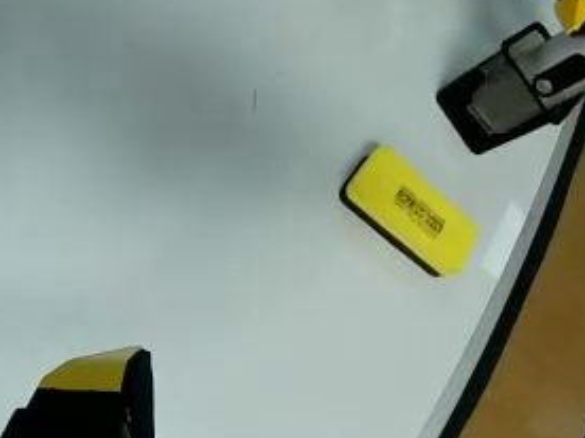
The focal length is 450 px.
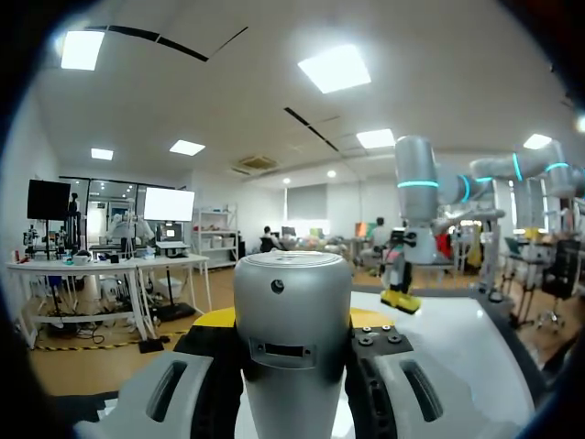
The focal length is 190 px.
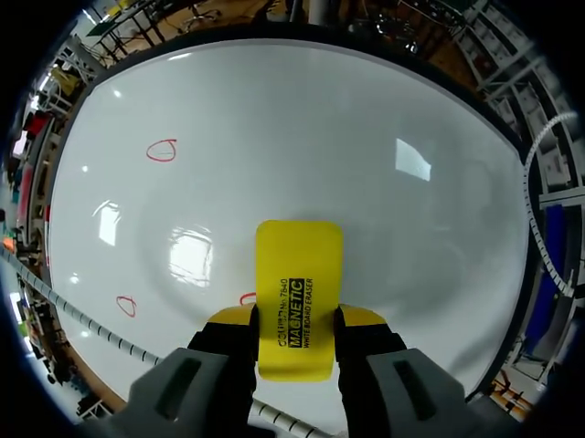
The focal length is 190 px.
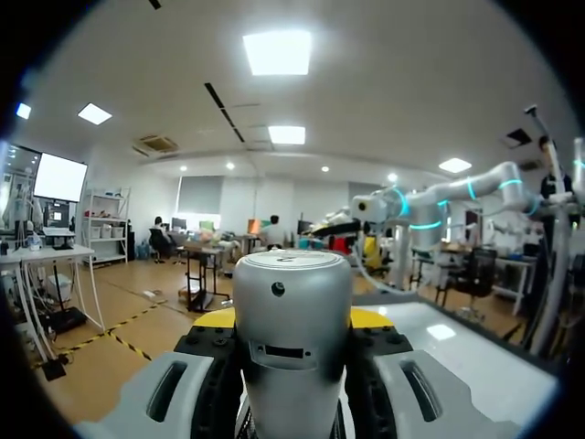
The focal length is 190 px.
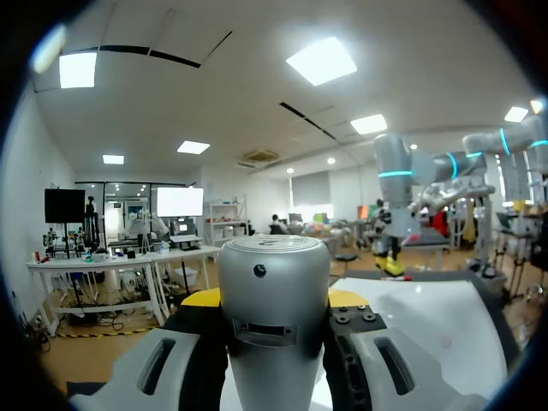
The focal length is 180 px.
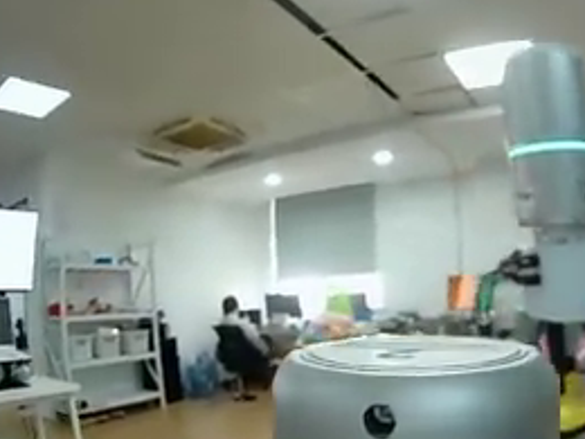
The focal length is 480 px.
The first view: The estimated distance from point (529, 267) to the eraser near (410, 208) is 6.2 inches.
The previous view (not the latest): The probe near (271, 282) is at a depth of 2.6 inches.
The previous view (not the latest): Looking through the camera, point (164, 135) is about 104.7 inches away.
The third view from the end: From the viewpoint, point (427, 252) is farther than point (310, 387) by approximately 79.1 inches.
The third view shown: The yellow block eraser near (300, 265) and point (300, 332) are 1.5 inches apart.
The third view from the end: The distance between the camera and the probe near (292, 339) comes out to 2.6 inches.
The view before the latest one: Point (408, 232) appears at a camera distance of 15.8 inches.
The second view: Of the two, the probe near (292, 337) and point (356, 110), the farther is point (356, 110).
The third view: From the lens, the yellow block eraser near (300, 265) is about 3.8 inches away.
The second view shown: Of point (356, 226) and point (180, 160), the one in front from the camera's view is point (180, 160).
